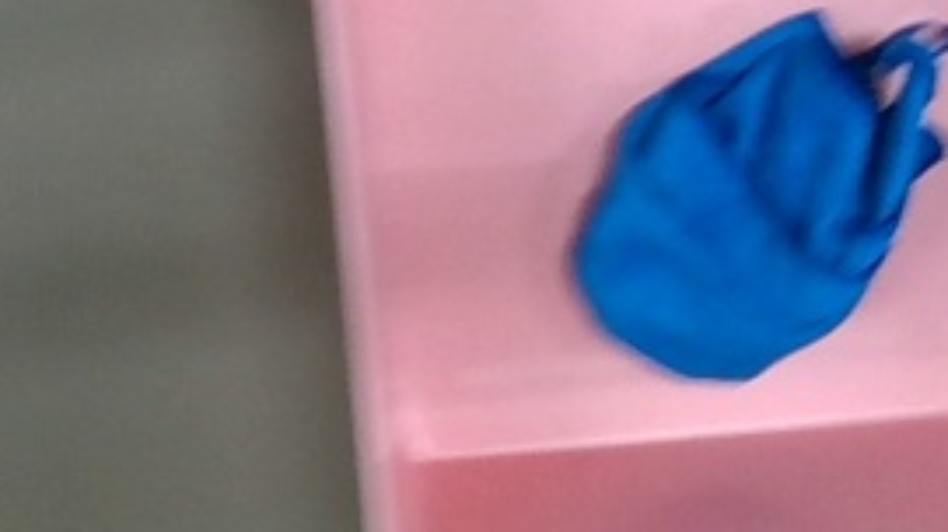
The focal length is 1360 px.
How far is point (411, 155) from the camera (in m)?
0.504
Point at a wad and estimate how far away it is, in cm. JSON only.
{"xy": [753, 194], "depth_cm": 48.4}
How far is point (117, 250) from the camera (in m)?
0.511
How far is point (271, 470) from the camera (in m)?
0.534
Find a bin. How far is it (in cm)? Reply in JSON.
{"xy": [358, 250], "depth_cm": 42.1}
